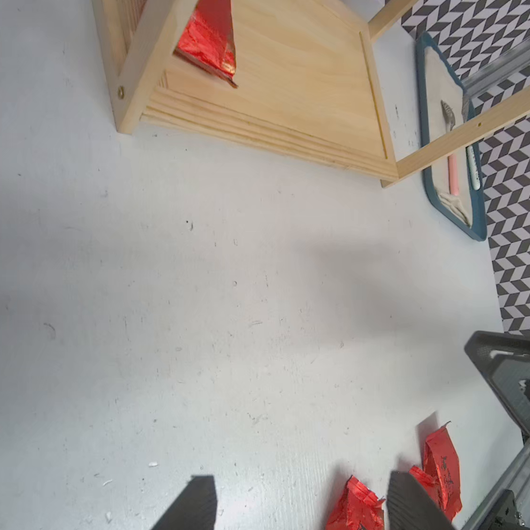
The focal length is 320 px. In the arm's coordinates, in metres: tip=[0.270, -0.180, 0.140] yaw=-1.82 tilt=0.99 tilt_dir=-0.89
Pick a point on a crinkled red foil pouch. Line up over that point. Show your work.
Crinkled red foil pouch: at (208, 38)
Where the gripper would land: (144, 440)
Gap right in the picture ~ -0.005 m (measured parallel to the ground, though from here the point appears right of the landing spot)
Gap up in the picture ~ 0.227 m
Picture right, in the arm's axes = (cos(yaw), sin(yaw)) = (cos(-1.82), sin(-1.82)) = (-0.247, -0.969)
Picture up, in the arm's axes = (-sin(yaw), cos(yaw)) = (0.969, -0.247)
Move = gap right * picture right + gap up * picture up = -0.005 * (-0.247, -0.969) + 0.227 * (0.969, -0.247) = (0.221, -0.051) m
Goal = tip + move = (0.270, -0.180) + (0.221, -0.051) = (0.491, -0.231) m
Distance to move = sqrt(0.221**2 + (-0.051)**2) = 0.227 m
Lined up to begin with (within 0.02 m)? 0.227 >= 0.02, so no
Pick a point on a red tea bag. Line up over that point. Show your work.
Red tea bag: at (438, 477)
Where the gripper would land: (144, 440)
Gap right in the picture ~ 0.319 m
Gap up in the picture ~ -0.060 m
Picture right, in the arm's axes = (cos(yaw), sin(yaw)) = (cos(-1.82), sin(-1.82)) = (-0.247, -0.969)
Picture up, in the arm's axes = (-sin(yaw), cos(yaw)) = (0.969, -0.247)
Move = gap right * picture right + gap up * picture up = 0.319 * (-0.247, -0.969) + (-0.060) * (0.969, -0.247) = (-0.137, -0.294) m
Goal = tip + move = (0.270, -0.180) + (-0.137, -0.294) = (0.133, -0.474) m
Distance to move = sqrt((-0.137)**2 + (-0.294)**2) = 0.324 m
Lined up to begin with (within 0.02 m)? 0.324 >= 0.02, so no
